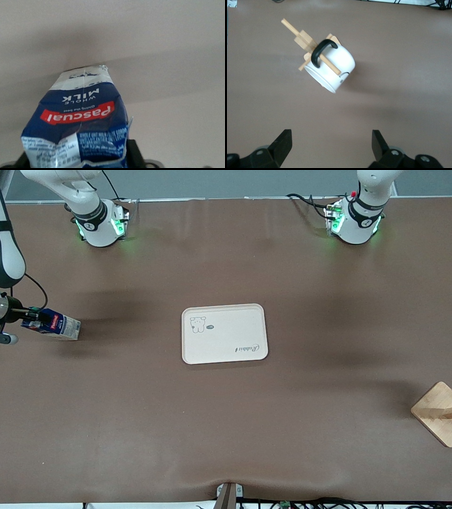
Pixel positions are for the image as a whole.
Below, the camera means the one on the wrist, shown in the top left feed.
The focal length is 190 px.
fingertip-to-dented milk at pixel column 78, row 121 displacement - 0.1in left, 1.1in up and 0.6in back
